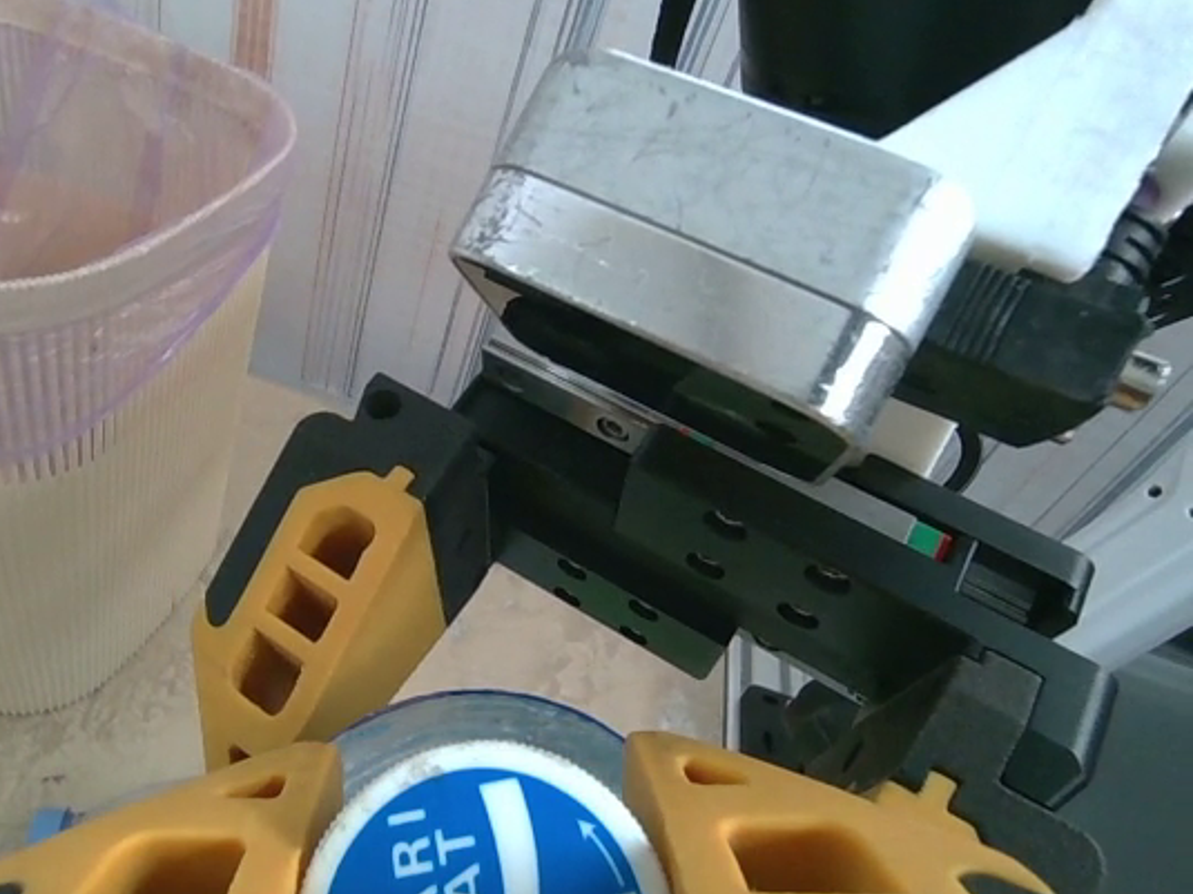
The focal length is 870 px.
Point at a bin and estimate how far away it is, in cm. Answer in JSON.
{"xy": [25, 195], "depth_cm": 51.5}
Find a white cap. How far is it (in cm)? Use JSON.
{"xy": [487, 870], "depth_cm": 6.4}
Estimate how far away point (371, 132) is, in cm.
65.2
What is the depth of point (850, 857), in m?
0.066
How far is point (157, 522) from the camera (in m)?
0.447
